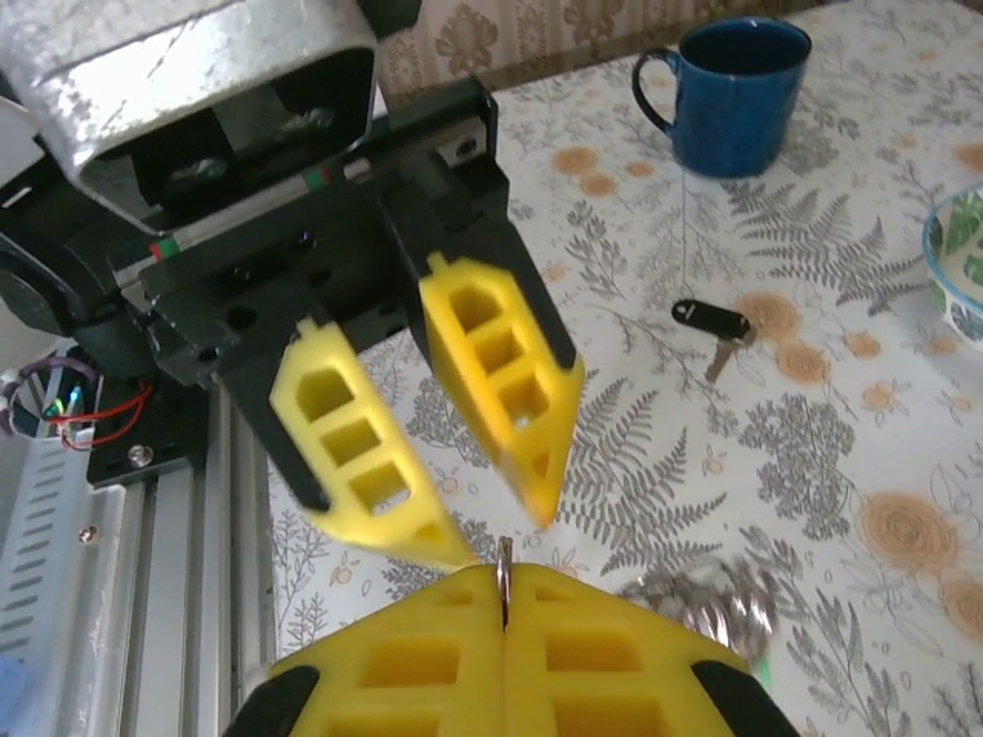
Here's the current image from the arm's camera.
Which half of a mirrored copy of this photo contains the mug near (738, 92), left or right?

Left

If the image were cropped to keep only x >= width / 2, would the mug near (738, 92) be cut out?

No

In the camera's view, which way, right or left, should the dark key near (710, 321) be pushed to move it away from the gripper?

Right

